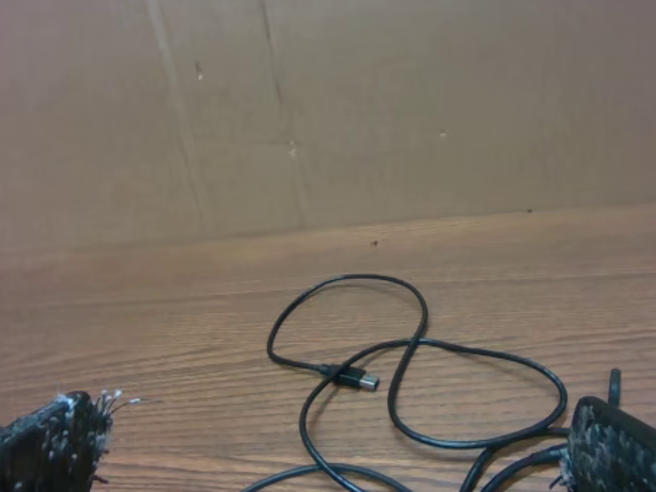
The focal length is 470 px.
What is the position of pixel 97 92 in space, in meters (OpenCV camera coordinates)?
(-0.303, -0.203, 0.627)

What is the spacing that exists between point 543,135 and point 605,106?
0.236 feet

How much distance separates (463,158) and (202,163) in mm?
344

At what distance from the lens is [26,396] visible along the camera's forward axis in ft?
1.391

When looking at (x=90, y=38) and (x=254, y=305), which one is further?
(x=90, y=38)

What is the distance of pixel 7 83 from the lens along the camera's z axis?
64.4 cm

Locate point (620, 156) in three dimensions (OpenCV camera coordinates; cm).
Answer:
(34.6, -10.6, 54.2)

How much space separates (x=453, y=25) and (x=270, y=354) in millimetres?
403

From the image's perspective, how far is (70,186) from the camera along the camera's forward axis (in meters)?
0.695

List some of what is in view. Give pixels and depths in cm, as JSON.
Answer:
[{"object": "plug", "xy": [357, 379], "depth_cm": 36.0}]

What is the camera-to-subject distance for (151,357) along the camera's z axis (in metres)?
0.446

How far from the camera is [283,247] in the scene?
616 mm

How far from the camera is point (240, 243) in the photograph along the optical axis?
25.79 inches

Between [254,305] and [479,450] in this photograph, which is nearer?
[479,450]

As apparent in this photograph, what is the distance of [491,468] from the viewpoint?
280mm

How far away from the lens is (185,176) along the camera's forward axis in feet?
2.149

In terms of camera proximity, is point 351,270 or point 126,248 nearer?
point 351,270

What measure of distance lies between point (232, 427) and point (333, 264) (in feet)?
0.798
